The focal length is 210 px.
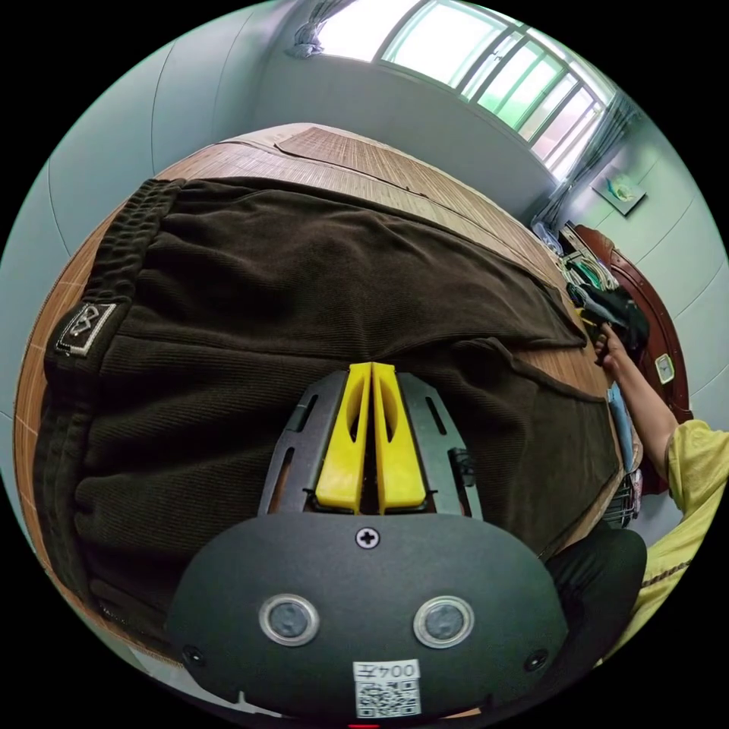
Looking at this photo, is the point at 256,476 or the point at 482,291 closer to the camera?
the point at 256,476

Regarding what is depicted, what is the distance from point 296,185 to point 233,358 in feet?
0.82

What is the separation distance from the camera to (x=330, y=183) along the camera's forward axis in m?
0.28

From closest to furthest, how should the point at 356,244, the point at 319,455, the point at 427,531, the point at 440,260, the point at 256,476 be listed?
the point at 427,531 → the point at 319,455 → the point at 256,476 → the point at 356,244 → the point at 440,260

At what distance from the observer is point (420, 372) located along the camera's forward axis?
0.15 m

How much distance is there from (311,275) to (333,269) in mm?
23

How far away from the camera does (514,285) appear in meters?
0.32

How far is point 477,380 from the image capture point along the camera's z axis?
6.97 inches

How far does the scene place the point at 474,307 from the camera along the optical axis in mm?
216

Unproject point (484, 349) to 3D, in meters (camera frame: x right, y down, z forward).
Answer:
(0.107, -0.020, 0.177)

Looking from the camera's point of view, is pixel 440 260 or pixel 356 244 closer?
pixel 356 244

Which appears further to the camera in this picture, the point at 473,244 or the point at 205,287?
the point at 473,244

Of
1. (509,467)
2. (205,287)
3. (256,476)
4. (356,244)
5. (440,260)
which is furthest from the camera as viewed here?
(440,260)

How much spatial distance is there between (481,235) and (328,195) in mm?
407

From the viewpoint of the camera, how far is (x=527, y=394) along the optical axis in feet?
0.67

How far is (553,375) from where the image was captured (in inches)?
10.99

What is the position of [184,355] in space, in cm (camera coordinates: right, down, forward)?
(-10.2, -0.9, 9.3)

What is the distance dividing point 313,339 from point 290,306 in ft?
0.10

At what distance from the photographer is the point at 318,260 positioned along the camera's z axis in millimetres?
175

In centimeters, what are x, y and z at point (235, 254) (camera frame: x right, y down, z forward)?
(-11.0, -9.8, 14.3)

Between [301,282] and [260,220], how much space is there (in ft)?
0.32

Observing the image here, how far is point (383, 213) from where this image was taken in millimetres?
257

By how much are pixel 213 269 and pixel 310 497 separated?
161mm
